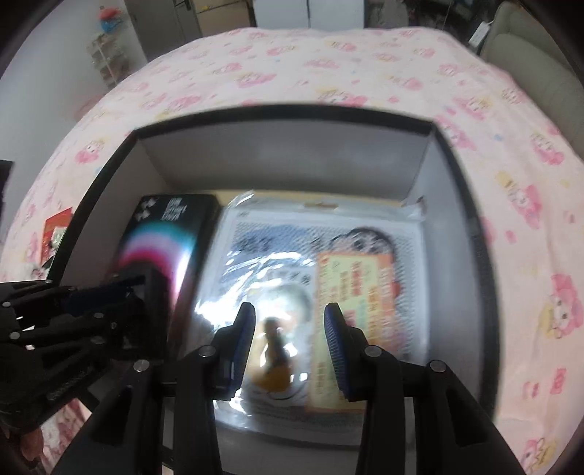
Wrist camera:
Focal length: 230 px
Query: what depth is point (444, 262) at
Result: 0.118 m.
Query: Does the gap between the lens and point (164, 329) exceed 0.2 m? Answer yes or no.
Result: No.
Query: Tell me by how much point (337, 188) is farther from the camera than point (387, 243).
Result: 0.054 m.
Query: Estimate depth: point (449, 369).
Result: 0.060 m.
